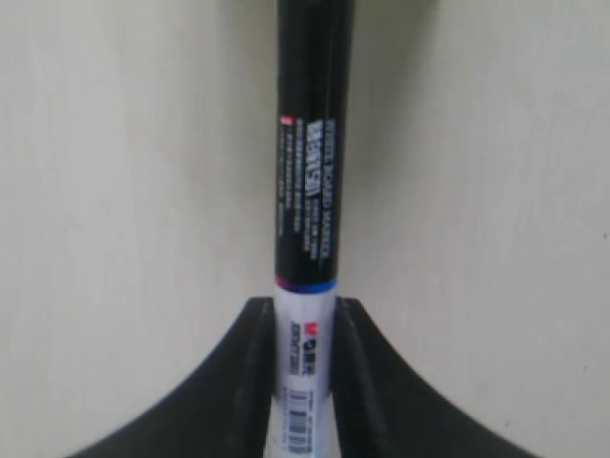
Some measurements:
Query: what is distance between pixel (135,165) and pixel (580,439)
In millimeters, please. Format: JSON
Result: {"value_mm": 166}
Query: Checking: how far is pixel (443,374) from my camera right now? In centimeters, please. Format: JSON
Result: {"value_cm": 15.2}
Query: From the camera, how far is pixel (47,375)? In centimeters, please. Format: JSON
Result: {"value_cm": 16.9}
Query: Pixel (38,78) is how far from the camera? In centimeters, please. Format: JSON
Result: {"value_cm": 13.9}
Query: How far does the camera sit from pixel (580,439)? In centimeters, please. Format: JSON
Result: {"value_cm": 15.3}
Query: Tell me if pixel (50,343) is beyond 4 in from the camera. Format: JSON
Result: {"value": true}
